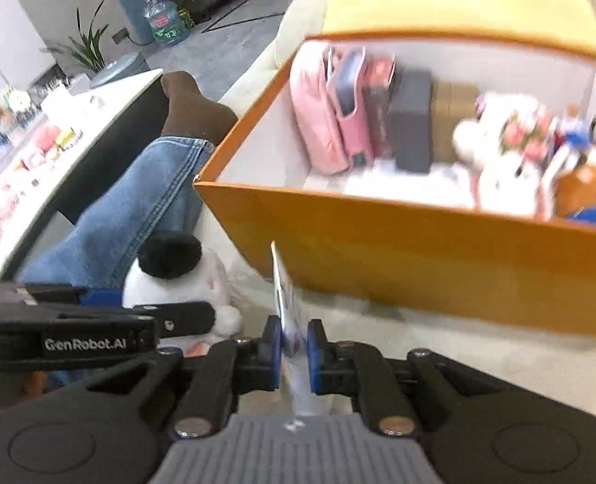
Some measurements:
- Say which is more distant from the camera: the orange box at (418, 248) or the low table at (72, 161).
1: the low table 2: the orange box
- 1
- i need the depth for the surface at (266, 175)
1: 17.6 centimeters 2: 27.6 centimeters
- 2
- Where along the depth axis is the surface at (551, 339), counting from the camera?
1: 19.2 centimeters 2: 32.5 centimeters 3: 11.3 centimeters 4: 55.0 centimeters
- 1
